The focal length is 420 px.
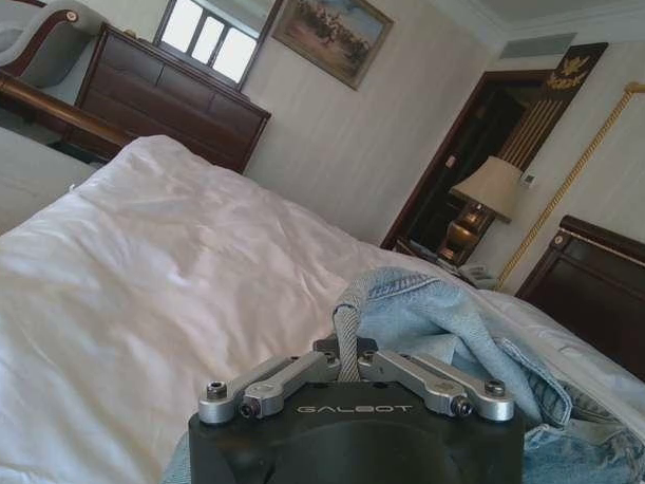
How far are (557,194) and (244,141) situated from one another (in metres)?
2.074

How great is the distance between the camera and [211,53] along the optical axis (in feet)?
10.306

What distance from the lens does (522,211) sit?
8.802 ft

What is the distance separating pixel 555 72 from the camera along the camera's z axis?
2.889m

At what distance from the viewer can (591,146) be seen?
2.418m

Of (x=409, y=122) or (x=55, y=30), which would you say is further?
(x=409, y=122)

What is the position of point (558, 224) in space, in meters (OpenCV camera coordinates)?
(1.306, -0.096, 2.300)

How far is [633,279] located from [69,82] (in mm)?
3581

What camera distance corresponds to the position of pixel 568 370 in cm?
114.5

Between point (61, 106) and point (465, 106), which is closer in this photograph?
point (61, 106)

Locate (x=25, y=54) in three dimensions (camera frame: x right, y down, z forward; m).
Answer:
(-1.644, -1.039, 2.298)

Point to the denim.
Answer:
(423, 319)

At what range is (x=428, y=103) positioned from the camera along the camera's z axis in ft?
12.194

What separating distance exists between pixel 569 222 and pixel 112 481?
97.93 inches

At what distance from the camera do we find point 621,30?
2.584 meters

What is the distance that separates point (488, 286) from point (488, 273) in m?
0.108

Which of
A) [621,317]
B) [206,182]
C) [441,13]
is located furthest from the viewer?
[441,13]

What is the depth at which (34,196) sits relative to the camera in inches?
39.41
